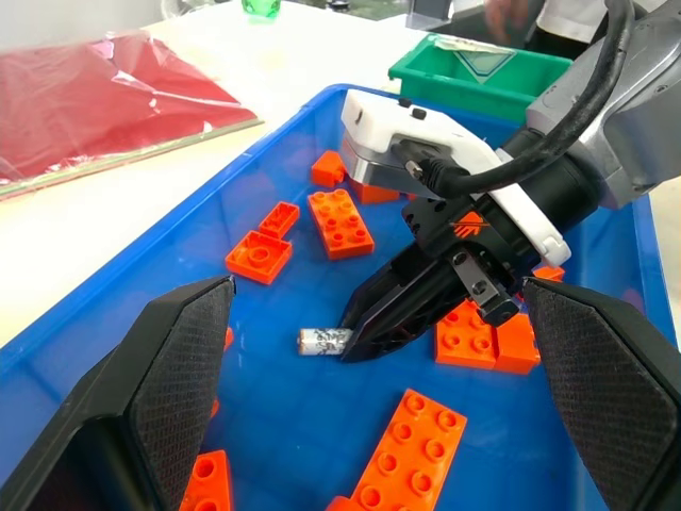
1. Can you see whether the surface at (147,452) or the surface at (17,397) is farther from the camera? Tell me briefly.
I'd go with the surface at (17,397).
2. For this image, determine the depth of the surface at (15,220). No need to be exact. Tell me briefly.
Maybe 0.30m.
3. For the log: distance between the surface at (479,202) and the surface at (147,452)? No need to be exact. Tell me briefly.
roughly 0.15m
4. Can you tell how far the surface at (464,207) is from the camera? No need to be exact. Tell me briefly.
I'd estimate 0.17m.
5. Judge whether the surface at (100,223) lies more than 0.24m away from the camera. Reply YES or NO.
YES.
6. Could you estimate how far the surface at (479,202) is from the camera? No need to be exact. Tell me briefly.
The surface at (479,202) sits about 0.17m away.
